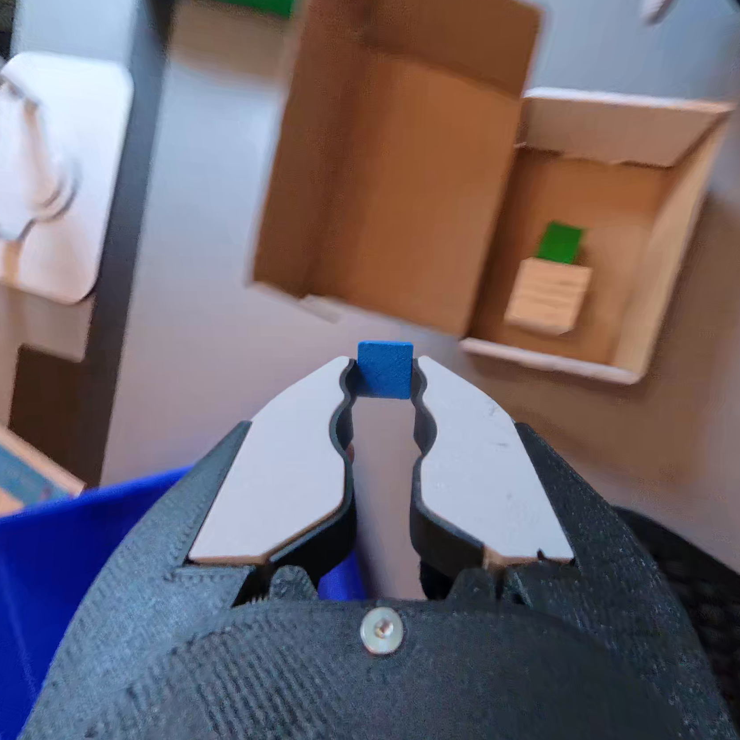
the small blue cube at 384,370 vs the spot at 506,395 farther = spot at 506,395
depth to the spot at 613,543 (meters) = 0.06
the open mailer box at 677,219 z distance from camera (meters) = 0.21
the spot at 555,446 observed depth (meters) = 0.26
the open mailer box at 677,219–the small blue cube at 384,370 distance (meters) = 0.22
